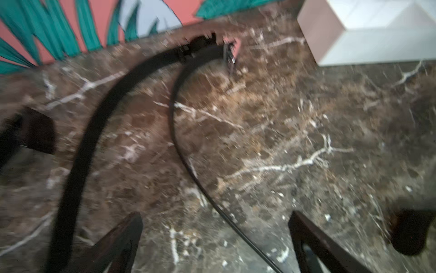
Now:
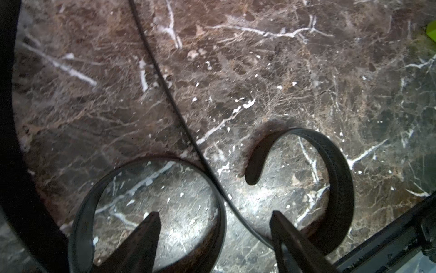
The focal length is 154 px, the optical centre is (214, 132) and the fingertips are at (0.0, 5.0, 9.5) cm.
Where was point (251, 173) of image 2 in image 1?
out of view
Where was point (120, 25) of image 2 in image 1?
[153, 196]
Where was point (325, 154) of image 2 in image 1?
out of view
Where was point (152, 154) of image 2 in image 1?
out of view
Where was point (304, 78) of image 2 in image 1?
[336, 207]
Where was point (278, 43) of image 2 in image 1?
[298, 174]
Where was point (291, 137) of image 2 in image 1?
out of view
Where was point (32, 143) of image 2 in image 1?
out of view
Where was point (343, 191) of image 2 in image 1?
out of view
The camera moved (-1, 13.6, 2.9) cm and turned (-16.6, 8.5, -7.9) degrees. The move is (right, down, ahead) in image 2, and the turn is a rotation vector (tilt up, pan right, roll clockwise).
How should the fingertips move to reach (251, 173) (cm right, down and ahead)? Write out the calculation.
In image 1: out of view, so can't triangulate
Depth by eye ≈ 20.1 cm
Right of the camera ≈ 4.8 cm
Down from the camera ≈ 5.0 cm
From the fingertips = (right, down, depth) - fingertips = (4.8, 5.0, 20.1) - (0.0, 5.0, 9.5) = (4.8, 0.0, 10.6) cm
Would closing now pinch that exact spot? no
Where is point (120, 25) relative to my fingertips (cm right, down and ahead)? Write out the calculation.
In image 1: (153, 196)
Lens distortion: small, but non-square pixels can throw off triangulation
Depth by eye ≈ 19.6 cm
Right of the camera ≈ -12.0 cm
Down from the camera ≈ -12.8 cm
From the fingertips = (right, down, depth) - fingertips = (-12.0, -12.8, 19.6) - (0.0, 5.0, 9.5) = (-12.0, -17.8, 10.1) cm
Would closing now pinch that exact spot? no
